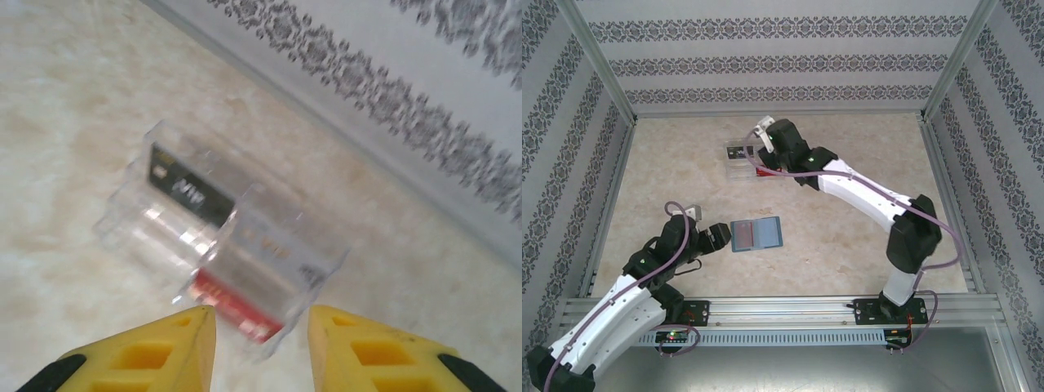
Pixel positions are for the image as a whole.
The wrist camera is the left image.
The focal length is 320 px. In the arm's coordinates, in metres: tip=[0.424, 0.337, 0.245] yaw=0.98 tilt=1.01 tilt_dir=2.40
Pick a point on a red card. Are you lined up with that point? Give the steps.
Red card: pixel (233, 306)
Where the gripper would land if lowered straight down: (201, 367)
Gap right in the image ≈ 0.020 m
Gap up in the image ≈ 0.047 m
Image right, in the arm's axes = (cos(yaw), sin(yaw)) = (cos(0.98), sin(0.98)) = (0.557, 0.830)
Image up, in the arm's axes = (-sin(yaw), cos(yaw)) = (-0.830, 0.557)
Move = gap right × image right + gap up × image up = 0.020 × (0.557, 0.830) + 0.047 × (-0.830, 0.557) = (-0.028, 0.043) m
Target = tip + move = (0.424, 0.337) + (-0.028, 0.043) = (0.396, 0.380) m
Distance to move = √((-0.028)² + 0.043²) = 0.051 m
Lined up (within 0.02 m)? 0.051 ≥ 0.02, so no
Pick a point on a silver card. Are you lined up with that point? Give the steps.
Silver card: pixel (273, 245)
Where the gripper would land if lowered straight down: (201, 367)
Gap right in the image ≈ 0.047 m
Gap up in the image ≈ 0.089 m
Image right, in the arm's axes = (cos(yaw), sin(yaw)) = (cos(0.98), sin(0.98)) = (0.557, 0.830)
Image up, in the arm's axes = (-sin(yaw), cos(yaw)) = (-0.830, 0.557)
Move = gap right × image right + gap up × image up = 0.047 × (0.557, 0.830) + 0.089 × (-0.830, 0.557) = (-0.048, 0.089) m
Target = tip + move = (0.424, 0.337) + (-0.048, 0.089) = (0.376, 0.426) m
Distance to move = √((-0.048)² + 0.089²) = 0.101 m
Lined up (within 0.02 m)? 0.101 ≥ 0.02, so no
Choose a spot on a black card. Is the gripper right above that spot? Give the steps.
Black card: pixel (183, 192)
Where the gripper would land if lowered straight down: (201, 367)
Gap right in the image ≈ -0.034 m
Gap up in the image ≈ 0.136 m
Image right, in the arm's axes = (cos(yaw), sin(yaw)) = (cos(0.98), sin(0.98)) = (0.557, 0.830)
Image up, in the arm's axes = (-sin(yaw), cos(yaw)) = (-0.830, 0.557)
Move = gap right × image right + gap up × image up = -0.034 × (0.557, 0.830) + 0.136 × (-0.830, 0.557) = (-0.132, 0.048) m
Target = tip + move = (0.424, 0.337) + (-0.132, 0.048) = (0.292, 0.385) m
Distance to move = √((-0.132)² + 0.048²) = 0.140 m
Lined up (within 0.02 m)? 0.140 ≥ 0.02, so no
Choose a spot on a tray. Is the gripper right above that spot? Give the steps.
Tray: pixel (220, 237)
Where the gripper would land if lowered straight down: (201, 367)
Gap right in the image ≈ 0.004 m
Gap up in the image ≈ 0.106 m
Image right, in the arm's axes = (cos(yaw), sin(yaw)) = (cos(0.98), sin(0.98)) = (0.557, 0.830)
Image up, in the arm's axes = (-sin(yaw), cos(yaw)) = (-0.830, 0.557)
Move = gap right × image right + gap up × image up = 0.004 × (0.557, 0.830) + 0.106 × (-0.830, 0.557) = (-0.086, 0.062) m
Target = tip + move = (0.424, 0.337) + (-0.086, 0.062) = (0.338, 0.399) m
Distance to move = √((-0.086)² + 0.062²) = 0.106 m
Lined up (within 0.02 m)? 0.106 ≥ 0.02, so no
